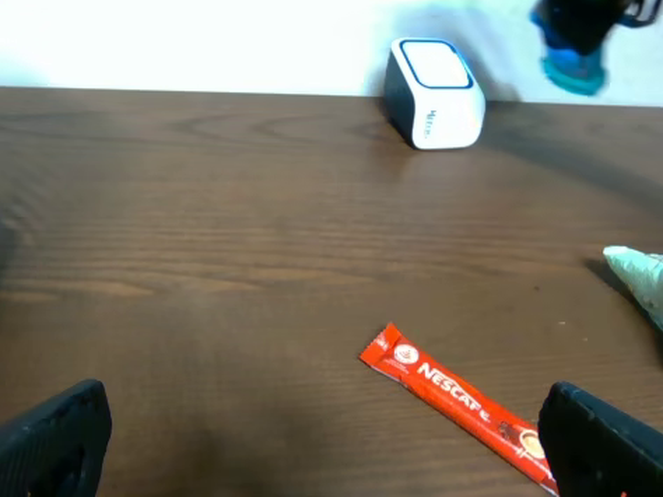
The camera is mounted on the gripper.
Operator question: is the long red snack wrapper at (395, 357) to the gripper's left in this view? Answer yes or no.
no
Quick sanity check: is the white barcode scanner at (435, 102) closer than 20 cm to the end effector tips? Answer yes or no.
no
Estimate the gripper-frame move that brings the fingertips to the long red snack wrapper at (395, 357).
right by 4.5 cm / down by 11.3 cm / forward by 15.0 cm
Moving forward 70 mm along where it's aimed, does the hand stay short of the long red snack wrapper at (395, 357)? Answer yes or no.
yes
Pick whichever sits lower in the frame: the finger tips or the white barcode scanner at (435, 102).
the finger tips
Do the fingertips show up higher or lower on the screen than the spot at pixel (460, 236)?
lower
